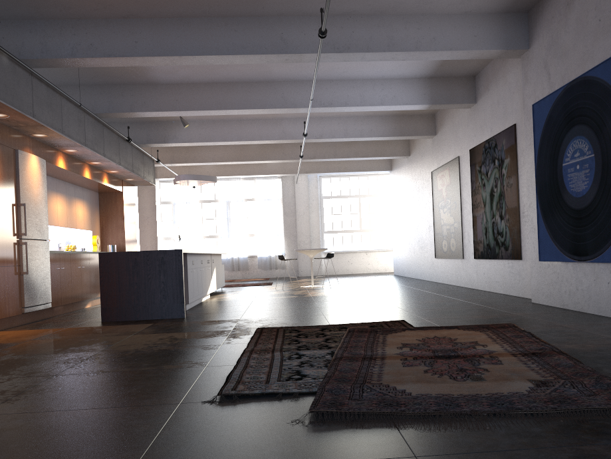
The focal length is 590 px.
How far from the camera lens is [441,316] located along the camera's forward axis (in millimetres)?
6895

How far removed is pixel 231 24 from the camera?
25.9 feet

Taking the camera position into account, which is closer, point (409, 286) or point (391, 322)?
point (391, 322)

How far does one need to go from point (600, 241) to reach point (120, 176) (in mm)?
10178

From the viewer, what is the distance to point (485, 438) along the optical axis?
2.43 meters

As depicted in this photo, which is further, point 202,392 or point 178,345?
point 178,345

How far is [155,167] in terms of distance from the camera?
19.3 m

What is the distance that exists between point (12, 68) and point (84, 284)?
4.64 meters

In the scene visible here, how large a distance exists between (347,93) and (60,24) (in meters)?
4.95

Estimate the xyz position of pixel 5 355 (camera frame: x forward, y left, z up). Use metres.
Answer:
(5.49, 2.76, -1.16)

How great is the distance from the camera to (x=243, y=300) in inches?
437

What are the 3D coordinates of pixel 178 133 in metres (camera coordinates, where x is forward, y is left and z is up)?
(13.61, 2.89, 2.18)

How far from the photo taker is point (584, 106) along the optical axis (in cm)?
655

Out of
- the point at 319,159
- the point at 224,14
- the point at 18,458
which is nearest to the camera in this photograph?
the point at 18,458

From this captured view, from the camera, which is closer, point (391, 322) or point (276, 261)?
point (391, 322)

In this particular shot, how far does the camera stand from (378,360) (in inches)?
164

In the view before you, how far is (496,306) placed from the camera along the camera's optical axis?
7.82m

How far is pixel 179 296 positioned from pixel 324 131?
22.0 ft

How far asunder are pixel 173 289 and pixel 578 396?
6251 millimetres

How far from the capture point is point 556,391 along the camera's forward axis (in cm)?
304

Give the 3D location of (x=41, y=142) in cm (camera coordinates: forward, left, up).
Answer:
(926, 405, 134)

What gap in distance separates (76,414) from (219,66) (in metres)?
7.64

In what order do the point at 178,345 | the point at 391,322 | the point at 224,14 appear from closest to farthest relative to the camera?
the point at 178,345 < the point at 391,322 < the point at 224,14
